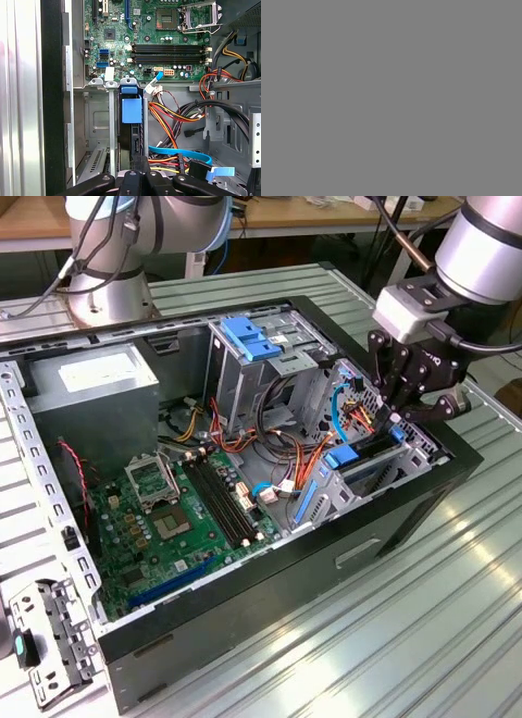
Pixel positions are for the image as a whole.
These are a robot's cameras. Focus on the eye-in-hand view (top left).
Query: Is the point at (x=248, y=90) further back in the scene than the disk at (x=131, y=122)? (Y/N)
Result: Y
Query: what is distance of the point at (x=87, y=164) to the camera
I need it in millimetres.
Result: It's about 245 mm away.
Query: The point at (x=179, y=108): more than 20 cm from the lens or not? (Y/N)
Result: Y
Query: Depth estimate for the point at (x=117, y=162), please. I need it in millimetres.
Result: 177 mm, roughly.
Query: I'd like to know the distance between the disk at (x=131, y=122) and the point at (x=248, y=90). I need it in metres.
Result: approx 0.175 m
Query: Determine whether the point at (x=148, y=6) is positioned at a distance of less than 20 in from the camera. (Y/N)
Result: Y
